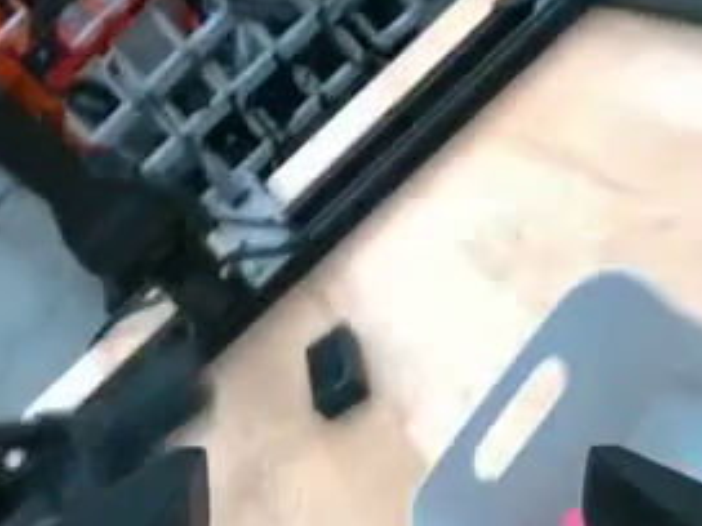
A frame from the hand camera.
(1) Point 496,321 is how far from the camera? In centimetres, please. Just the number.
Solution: 48.6
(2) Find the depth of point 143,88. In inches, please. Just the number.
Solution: 92.0
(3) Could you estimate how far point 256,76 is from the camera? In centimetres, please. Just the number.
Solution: 233.2
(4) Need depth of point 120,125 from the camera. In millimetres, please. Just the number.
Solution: 2410
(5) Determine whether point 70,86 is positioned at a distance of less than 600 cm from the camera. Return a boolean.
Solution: True
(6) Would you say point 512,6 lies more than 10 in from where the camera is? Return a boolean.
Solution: True
